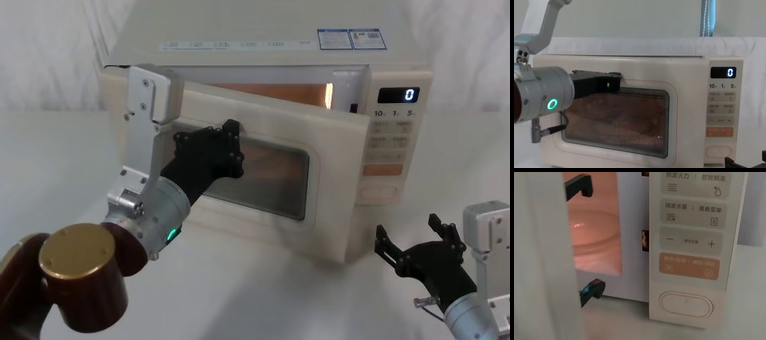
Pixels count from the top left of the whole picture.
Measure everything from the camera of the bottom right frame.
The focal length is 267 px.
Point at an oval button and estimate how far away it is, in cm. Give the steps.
Position in the image: (686, 304)
Edge pixels: (658, 300), (712, 308)
Apparent size = sqrt((712 - 658)^2 + (308 - 300)^2) = 55 px
Actual size ≈ 5.7 cm
Depth = focal length * actual size / apparent size = 267 * 5.7 / 55 = 27.7 cm
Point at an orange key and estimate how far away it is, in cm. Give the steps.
Position in the image: (689, 264)
Edge pixels: (659, 262), (718, 270)
Apparent size = sqrt((718 - 659)^2 + (270 - 262)^2) = 60 px
Actual size ≈ 5.8 cm
Depth = focal length * actual size / apparent size = 267 * 5.8 / 60 = 25.8 cm
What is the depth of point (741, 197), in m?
0.22
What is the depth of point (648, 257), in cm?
27.8
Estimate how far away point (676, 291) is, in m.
0.28
